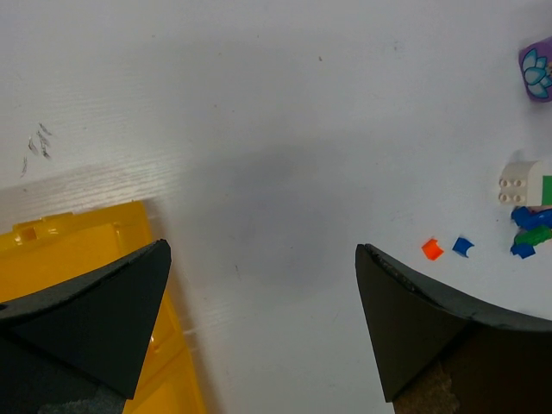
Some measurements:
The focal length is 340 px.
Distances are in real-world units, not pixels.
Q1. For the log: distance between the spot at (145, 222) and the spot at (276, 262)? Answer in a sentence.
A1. The estimated distance from the spot at (276, 262) to the spot at (145, 222) is 12.2 cm.

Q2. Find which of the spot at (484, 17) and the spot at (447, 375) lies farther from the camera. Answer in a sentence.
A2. Of the spot at (484, 17) and the spot at (447, 375), the one farther from the camera is the spot at (484, 17).

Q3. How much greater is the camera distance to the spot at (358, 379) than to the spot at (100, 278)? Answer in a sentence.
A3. The depth gap between the spot at (100, 278) and the farther spot at (358, 379) is 24.3 cm.

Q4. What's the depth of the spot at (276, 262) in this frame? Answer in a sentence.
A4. The camera is separated from the spot at (276, 262) by 31.2 cm.

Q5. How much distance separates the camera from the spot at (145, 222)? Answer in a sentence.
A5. From the lens, the spot at (145, 222) is about 25.1 cm away.

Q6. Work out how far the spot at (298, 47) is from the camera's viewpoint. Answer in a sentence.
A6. Measured from the camera, the spot at (298, 47) is 30.4 cm away.

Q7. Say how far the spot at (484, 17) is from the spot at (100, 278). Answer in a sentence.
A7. The direct distance between the spot at (484, 17) and the spot at (100, 278) works out to 43.4 cm.

